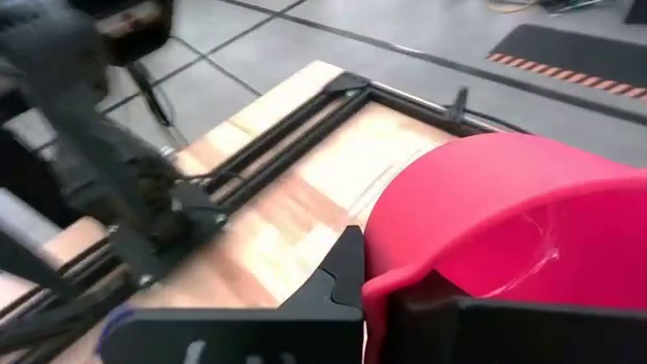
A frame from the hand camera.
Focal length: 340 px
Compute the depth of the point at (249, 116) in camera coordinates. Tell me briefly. Around 1.9 ft.
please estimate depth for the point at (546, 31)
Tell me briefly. Somewhere near 7.0 ft.
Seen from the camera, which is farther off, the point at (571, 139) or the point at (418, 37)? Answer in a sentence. The point at (418, 37) lies farther out.
